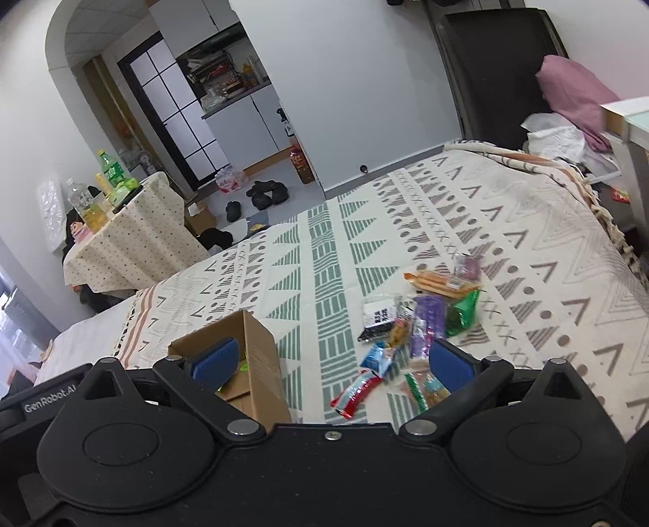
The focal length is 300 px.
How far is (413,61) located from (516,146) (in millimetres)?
1056

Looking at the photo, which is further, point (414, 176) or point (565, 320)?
point (414, 176)

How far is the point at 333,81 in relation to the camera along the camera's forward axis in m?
1.342

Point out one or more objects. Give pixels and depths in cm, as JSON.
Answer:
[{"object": "red packet", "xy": [355, 391], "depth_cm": 33.9}, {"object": "box", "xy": [251, 357], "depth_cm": 34.3}]

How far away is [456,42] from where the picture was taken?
0.529 metres

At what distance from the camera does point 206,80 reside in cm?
246.3

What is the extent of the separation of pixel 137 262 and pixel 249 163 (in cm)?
205.6

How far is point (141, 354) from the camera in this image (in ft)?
2.022

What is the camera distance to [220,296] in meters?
0.664

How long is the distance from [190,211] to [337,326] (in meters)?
2.125

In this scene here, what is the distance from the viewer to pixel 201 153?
303.2 centimetres

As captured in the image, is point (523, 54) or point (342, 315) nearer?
point (342, 315)

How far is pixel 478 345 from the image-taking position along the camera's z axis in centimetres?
32.9

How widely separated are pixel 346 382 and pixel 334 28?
1538 mm

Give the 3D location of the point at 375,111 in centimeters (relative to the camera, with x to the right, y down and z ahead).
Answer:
(22.7, -82.8, 146.2)

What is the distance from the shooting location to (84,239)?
84.3 centimetres

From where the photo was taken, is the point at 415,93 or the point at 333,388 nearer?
the point at 333,388

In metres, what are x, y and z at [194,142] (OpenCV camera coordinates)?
(-1.539, -1.383, 2.932)
